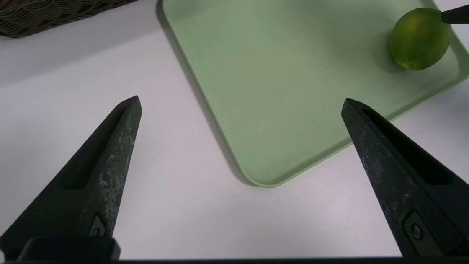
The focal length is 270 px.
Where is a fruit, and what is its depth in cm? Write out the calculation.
Position in the image: (421, 36)
Edges: (402, 17), (436, 61)
Size in the image = sqrt((436 - 402)^2 + (61 - 17)^2) = 56 px
Actual size: about 7.0 cm
Depth = focal length * actual size / size in the image = 270 * 7.0 / 56 = 33.8 cm
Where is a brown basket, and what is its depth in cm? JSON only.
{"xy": [27, 14], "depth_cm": 25.0}
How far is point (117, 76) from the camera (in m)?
0.305
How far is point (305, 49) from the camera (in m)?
0.352
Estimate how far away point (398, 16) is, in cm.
39.5
